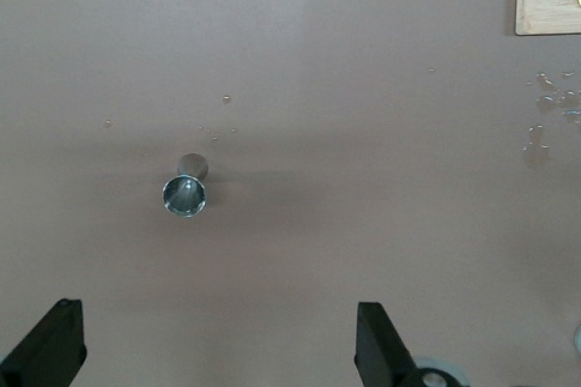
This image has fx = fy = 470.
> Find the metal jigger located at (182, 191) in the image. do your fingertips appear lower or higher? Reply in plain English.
The fingertips are lower in the image.
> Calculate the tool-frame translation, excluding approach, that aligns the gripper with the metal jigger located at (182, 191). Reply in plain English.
It's 0.073 m to the left and 0.041 m down in the gripper's frame.
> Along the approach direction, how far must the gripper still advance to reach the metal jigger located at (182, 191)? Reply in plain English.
Looks like 0.390 m.
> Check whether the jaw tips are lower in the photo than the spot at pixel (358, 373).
No.
